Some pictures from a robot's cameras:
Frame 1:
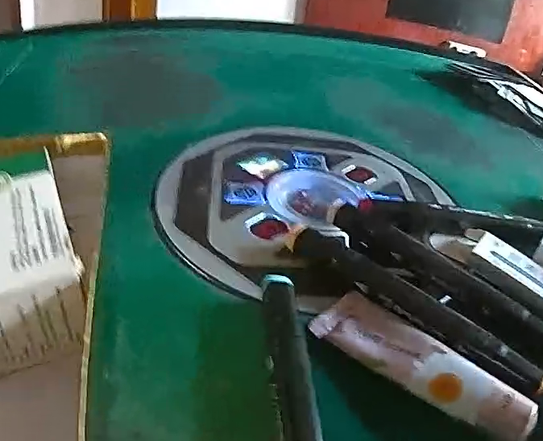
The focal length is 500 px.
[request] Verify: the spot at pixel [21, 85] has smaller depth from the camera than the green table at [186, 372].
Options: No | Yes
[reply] No
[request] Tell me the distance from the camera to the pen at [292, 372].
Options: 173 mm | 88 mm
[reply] 173 mm
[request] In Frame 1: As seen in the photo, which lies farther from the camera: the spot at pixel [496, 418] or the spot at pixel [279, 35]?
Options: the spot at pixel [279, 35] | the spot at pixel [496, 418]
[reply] the spot at pixel [279, 35]
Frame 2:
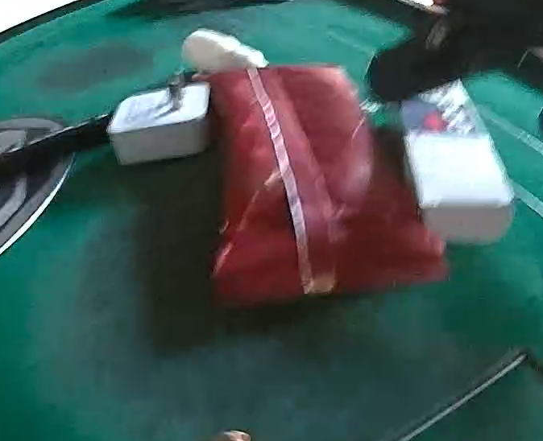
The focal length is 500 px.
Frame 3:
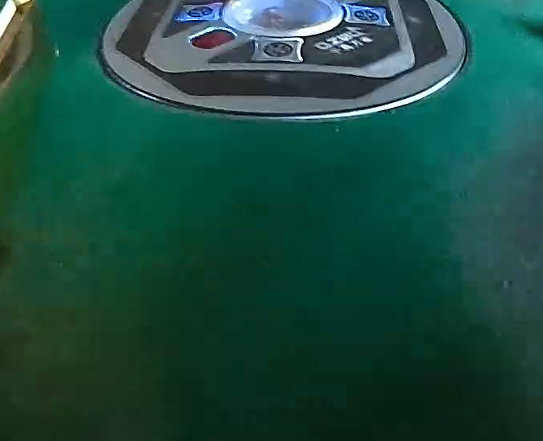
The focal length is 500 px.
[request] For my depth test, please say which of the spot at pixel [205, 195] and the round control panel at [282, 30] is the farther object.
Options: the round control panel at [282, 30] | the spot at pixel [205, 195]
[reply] the round control panel at [282, 30]
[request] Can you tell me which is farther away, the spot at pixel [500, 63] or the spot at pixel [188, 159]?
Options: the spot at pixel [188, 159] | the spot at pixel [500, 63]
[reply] the spot at pixel [500, 63]
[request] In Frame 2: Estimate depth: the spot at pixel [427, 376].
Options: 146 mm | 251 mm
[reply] 146 mm
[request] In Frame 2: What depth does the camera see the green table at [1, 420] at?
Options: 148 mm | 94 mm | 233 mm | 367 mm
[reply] 148 mm
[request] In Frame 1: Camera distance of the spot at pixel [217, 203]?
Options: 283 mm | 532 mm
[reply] 283 mm
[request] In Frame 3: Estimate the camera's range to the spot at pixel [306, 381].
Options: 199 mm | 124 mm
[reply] 124 mm
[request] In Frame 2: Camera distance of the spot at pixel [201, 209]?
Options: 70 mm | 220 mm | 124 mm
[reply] 220 mm
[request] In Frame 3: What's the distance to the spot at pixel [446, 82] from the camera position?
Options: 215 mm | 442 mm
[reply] 215 mm
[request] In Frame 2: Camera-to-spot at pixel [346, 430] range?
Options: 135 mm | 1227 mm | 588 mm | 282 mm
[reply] 135 mm
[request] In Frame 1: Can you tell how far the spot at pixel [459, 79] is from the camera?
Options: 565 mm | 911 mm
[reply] 565 mm
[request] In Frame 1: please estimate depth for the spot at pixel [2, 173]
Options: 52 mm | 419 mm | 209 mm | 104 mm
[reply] 209 mm
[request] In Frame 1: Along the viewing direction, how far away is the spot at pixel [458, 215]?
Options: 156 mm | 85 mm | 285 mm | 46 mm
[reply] 285 mm
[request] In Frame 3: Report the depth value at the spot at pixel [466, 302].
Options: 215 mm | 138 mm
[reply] 138 mm
